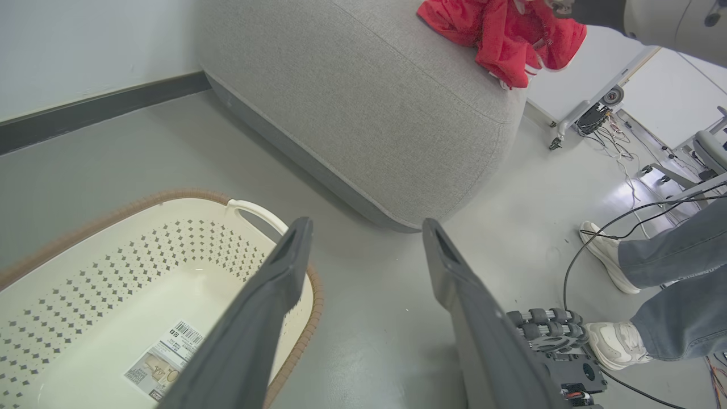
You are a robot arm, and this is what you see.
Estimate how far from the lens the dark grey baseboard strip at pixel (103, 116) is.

The distance from the camera to the dark grey baseboard strip at pixel (103, 116) comes out to 46.5 cm.

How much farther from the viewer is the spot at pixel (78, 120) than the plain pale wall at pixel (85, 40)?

Taking the plain pale wall at pixel (85, 40) as the reference, the spot at pixel (78, 120) is farther away by 5.9 cm.

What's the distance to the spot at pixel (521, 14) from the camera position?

The spot at pixel (521, 14) lies at roughly 34.8 cm from the camera.

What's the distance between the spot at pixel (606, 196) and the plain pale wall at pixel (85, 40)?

Straight-line distance, the spot at pixel (606, 196) to the plain pale wall at pixel (85, 40): 187.0 cm.

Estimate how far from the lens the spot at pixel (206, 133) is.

From where the picture was taken, the spot at pixel (206, 133) is about 55.1 cm away.

